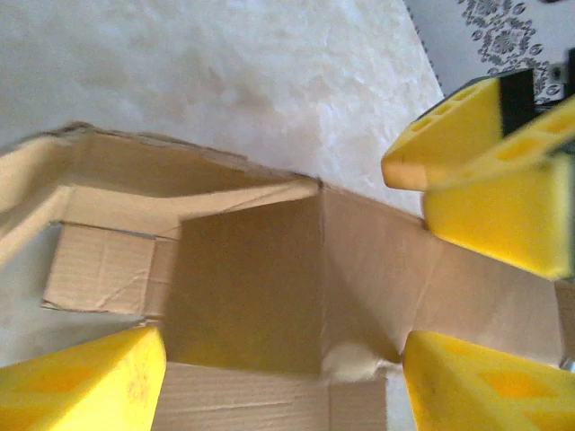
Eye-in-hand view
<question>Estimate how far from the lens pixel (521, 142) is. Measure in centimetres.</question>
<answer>9.8 centimetres</answer>
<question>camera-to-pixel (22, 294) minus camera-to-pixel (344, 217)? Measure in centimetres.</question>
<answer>7.7 centimetres</answer>
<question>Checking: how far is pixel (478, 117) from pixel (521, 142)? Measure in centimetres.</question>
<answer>6.9 centimetres</answer>
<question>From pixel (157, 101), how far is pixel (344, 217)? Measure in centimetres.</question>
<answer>19.3 centimetres</answer>
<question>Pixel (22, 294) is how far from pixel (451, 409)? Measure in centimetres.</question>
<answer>19.3 centimetres</answer>
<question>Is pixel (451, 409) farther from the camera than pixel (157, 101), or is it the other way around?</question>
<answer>pixel (157, 101)</answer>
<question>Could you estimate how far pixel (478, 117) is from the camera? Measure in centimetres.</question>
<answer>15.8 centimetres</answer>
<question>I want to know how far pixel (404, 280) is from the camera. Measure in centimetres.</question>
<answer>10.7 centimetres</answer>
